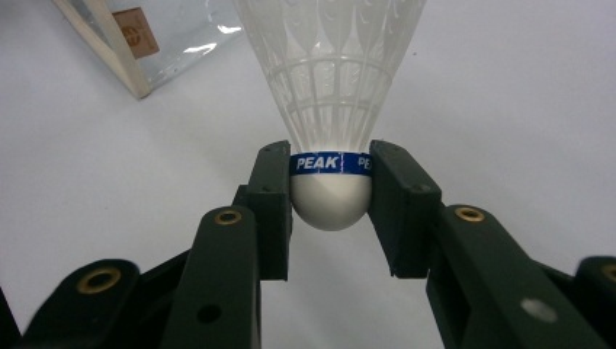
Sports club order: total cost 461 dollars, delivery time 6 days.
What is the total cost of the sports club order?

The total cost of the order is 461 dollars.

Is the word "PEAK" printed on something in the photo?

Yes, the word "PEAK" is printed on something in the photo.

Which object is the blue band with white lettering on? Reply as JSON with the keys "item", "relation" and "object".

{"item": "blue band", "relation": "on", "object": "shuttlecock"}

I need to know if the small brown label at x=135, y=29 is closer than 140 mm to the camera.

No

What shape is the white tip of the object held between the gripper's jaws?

The white tip is rounded, like a dome.

